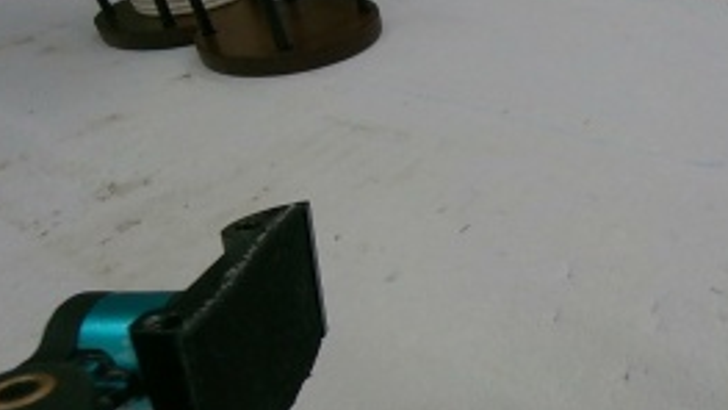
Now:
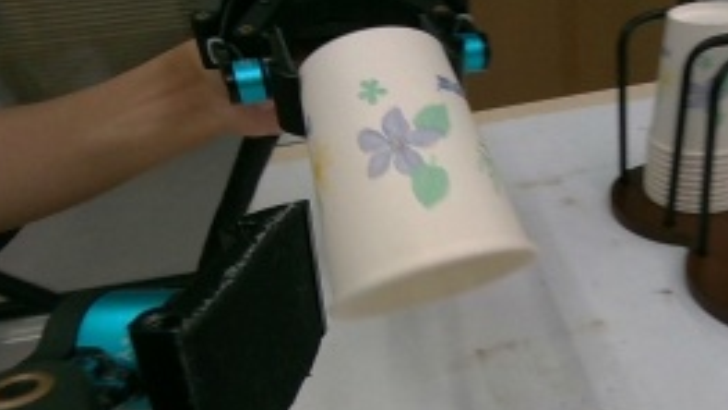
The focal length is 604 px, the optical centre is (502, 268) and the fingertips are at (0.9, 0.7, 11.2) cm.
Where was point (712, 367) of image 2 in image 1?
[249, 105]
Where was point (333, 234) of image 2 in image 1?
out of view
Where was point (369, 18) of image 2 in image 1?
out of view
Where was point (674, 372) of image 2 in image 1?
[209, 121]
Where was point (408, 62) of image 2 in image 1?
out of view
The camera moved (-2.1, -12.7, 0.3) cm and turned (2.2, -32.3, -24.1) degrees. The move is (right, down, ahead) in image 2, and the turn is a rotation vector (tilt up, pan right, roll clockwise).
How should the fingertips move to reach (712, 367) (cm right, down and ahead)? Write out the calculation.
Match in image 1: (249, 105)
Lens distortion: small
Corrected for the turn = (249, 105) rotated by (-2.2, 32.3, 24.1) degrees = (674, 121)
Parallax in y = 121 - 367 = -246 px
Pixels from centre = 121 - 268 = -147 px
Depth = (focal length * move down - pixels from centre * move ahead) / parallax = (604 * (-12.7) - (-147) * 0.3) / (-246) = (-7670.8 - (-44.1)) / (-246) = -7626.7 / (-246) = 31.0 cm
Right of the camera = (x - centre x) * depth / focal length = (712 - 502) * 31.0 / 604 = 10.8 cm
Down from the camera = (y - centre y) * depth / focal length = (367 - 268) * 31.0 / 604 = 5.1 cm
Offset = (right, down, depth) - fingertips = (10.8, 5.1, 31.0) - (0.9, 0.7, 11.2) = (9.9, 4.4, 19.8) cm
If I closed now, would that point be between the fingertips? no
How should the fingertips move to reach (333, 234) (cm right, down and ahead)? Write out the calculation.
Match in image 1: out of view, so can't triangulate
Depth by eye ≈ 17.4 cm
Right of the camera = (x - centre x) * depth / focal length = (333 - 502) * 17.4 / 604 = -4.9 cm
Down from the camera = (y - centre y) * depth / focal length = (234 - 268) * 17.4 / 604 = -1.0 cm
Offset = (right, down, depth) - fingertips = (-4.9, -1.0, 17.4) - (0.9, 0.7, 11.2) = (-5.8, -1.7, 6.2) cm
If I closed now, would that point be between the fingertips? no
